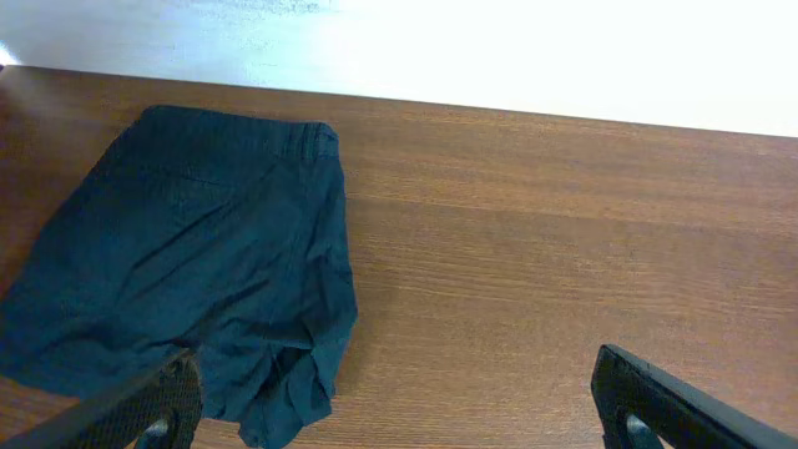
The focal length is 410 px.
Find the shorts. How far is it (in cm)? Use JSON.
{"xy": [188, 287], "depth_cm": 36.1}
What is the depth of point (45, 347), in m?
0.344
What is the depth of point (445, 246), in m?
0.440
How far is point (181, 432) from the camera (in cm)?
8.7
